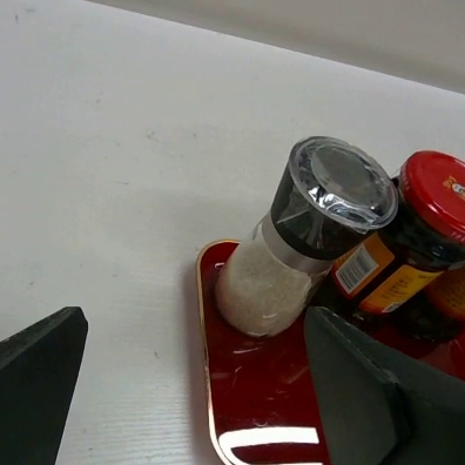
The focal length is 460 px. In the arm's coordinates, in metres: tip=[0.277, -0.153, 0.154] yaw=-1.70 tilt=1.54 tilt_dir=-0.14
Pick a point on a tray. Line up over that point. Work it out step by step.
Tray: pixel (264, 418)
Where the gripper would land: (118, 444)
Offset right in the picture ≈ 0.090 m
Offset up in the picture ≈ 0.024 m
Picture right, in the arm's axes = (cos(yaw), sin(yaw)) = (cos(-1.70), sin(-1.70)) = (-0.129, -0.992)
Picture up, in the arm's axes = (-sin(yaw), cos(yaw)) = (0.992, -0.129)
Move = offset right × picture right + offset up × picture up = 0.090 × (-0.129, -0.992) + 0.024 × (0.992, -0.129) = (0.012, -0.092) m
Goal = tip + move = (0.277, -0.153) + (0.012, -0.092) = (0.289, -0.245) m
Distance to move = √(0.012² + (-0.092)²) = 0.093 m
Lined up to begin with (within 0.02 m)? 0.093 ≥ 0.02, so no
